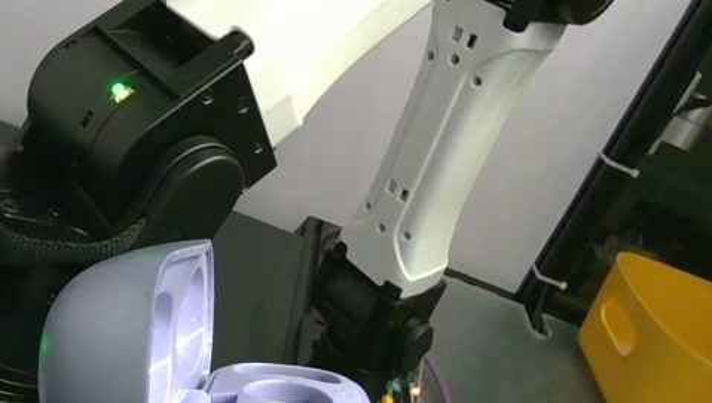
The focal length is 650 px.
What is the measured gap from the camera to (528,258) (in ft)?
2.730

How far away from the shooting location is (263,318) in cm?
60.1

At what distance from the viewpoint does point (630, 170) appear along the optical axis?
75.8 centimetres

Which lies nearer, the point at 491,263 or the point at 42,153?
the point at 42,153

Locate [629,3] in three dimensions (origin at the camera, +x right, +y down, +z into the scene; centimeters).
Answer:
(28.4, -20.8, 69.7)

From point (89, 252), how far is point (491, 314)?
640 mm

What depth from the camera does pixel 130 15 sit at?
225 mm

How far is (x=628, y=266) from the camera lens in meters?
0.768

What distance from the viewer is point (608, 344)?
2.381 ft

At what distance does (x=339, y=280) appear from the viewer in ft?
1.508

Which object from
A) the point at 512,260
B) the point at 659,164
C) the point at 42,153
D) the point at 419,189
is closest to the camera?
the point at 42,153

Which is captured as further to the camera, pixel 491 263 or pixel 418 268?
pixel 491 263

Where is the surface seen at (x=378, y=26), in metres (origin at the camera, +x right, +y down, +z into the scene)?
(0.009, -0.072, 0.263)

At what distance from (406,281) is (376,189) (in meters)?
0.063

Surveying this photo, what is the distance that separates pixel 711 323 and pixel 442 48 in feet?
2.010

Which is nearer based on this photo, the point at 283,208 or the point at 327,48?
the point at 327,48

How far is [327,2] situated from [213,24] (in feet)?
0.147

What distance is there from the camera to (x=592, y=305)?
0.789m

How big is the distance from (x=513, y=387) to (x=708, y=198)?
0.338 metres

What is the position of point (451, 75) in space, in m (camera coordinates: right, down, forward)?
(0.054, -0.074, 0.378)

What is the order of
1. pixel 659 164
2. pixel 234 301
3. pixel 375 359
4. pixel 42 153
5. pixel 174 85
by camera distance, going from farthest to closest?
pixel 659 164 → pixel 234 301 → pixel 375 359 → pixel 42 153 → pixel 174 85

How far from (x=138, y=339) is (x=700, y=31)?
0.758 metres

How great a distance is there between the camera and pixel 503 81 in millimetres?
373
